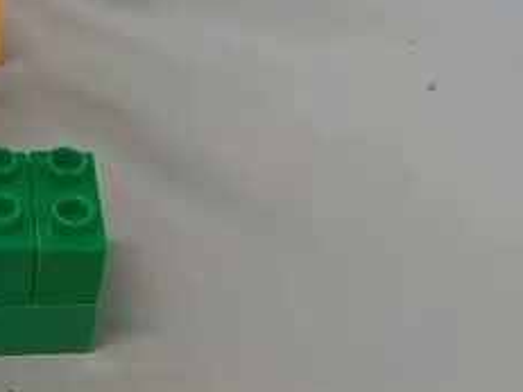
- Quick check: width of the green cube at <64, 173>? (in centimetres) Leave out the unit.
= 1.5
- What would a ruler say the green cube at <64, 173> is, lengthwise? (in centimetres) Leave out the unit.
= 3.6
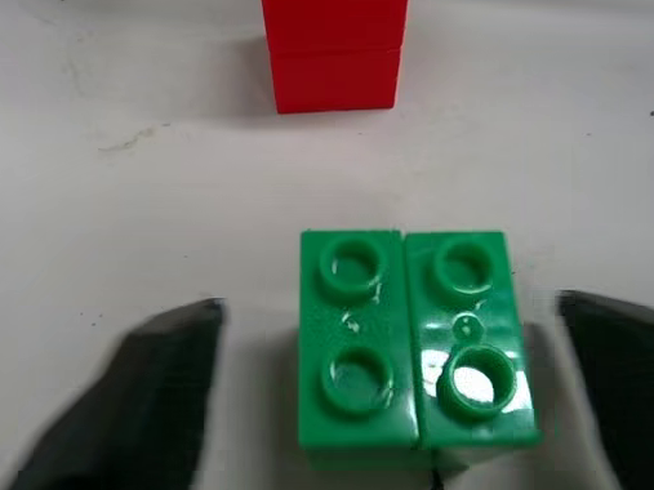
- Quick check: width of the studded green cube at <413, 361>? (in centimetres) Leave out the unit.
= 3.4
